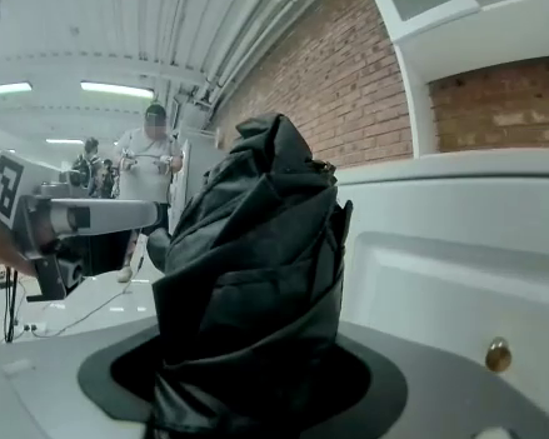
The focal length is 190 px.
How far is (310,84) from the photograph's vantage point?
1.20 meters

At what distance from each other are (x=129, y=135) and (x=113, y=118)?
3535mm

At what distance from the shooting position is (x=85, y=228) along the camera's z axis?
12.6 cm

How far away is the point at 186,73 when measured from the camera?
2299mm

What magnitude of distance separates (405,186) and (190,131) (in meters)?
2.91

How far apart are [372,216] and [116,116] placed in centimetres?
532.2

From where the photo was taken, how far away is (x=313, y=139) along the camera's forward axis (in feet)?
3.91

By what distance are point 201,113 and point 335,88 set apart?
115.08 inches

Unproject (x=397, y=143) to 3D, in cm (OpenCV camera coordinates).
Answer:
(54.7, -33.3, 75.5)

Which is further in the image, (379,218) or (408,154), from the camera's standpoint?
(408,154)

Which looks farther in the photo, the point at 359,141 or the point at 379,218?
the point at 359,141

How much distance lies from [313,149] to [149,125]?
134.7 centimetres

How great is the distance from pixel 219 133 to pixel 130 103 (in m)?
2.29

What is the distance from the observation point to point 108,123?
3.25 metres

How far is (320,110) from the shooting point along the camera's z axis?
1134mm

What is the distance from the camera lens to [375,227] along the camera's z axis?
0.581ft

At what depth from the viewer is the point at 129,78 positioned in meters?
2.02

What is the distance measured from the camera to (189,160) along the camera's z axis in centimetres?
218.8

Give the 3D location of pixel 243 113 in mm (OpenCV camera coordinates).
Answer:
(-356, -1337, 2171)

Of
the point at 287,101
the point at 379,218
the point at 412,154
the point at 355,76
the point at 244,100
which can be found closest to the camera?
the point at 379,218

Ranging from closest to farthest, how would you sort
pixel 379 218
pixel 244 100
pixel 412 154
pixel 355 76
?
1. pixel 379 218
2. pixel 412 154
3. pixel 355 76
4. pixel 244 100

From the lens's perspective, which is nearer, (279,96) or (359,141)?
(359,141)

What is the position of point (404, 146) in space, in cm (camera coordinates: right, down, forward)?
(56.5, -30.8, 72.9)
